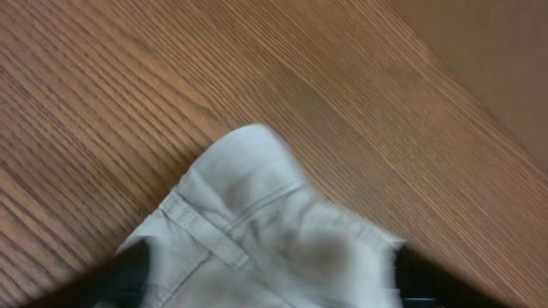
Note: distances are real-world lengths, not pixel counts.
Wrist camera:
- pixel (396, 242)–pixel (182, 75) distance: 22.7 centimetres
- lens-to-pixel (182, 75) distance: 22.1 centimetres
- estimated depth of pixel (303, 109): 24.9 centimetres
- pixel (77, 130) to pixel (260, 156) straight line: 12.7 centimetres
- pixel (396, 242) depth: 24.0 centimetres
